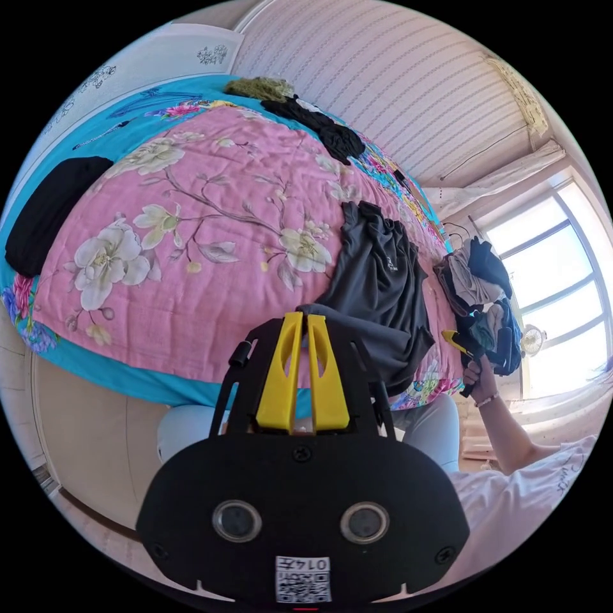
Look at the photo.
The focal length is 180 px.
range to the spot at pixel (235, 419) (metres): 0.06
Euclidean distance the spot at pixel (363, 269) to the spot at pixel (294, 271) (metres): 0.16
the spot at pixel (363, 269) distance to camera (metres): 0.36
the spot at pixel (380, 223) z distance from camera (metres): 0.44
the spot at pixel (294, 271) z-depth (metres): 0.28
camera range to the spot at pixel (235, 202) (metres): 0.25
